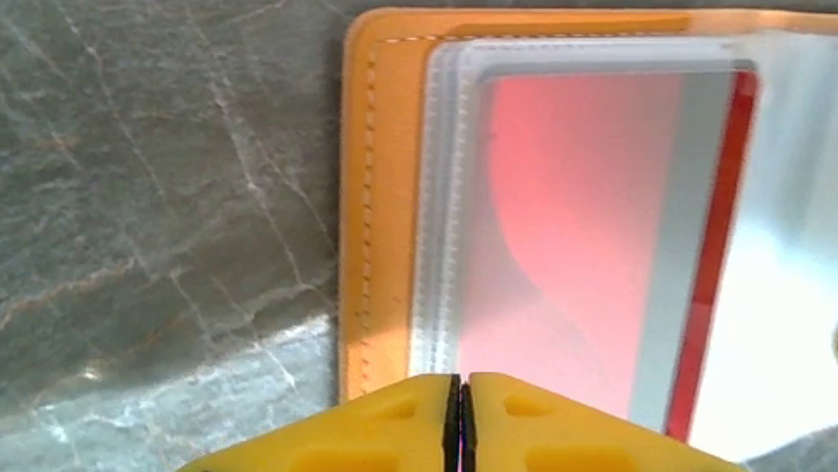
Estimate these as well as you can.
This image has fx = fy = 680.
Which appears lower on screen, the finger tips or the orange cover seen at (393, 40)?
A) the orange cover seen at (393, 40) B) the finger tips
B)
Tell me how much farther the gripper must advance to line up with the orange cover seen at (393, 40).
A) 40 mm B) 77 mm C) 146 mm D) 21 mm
D)
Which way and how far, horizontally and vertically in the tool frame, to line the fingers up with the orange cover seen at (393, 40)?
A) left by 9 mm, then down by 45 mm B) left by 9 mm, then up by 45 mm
B)
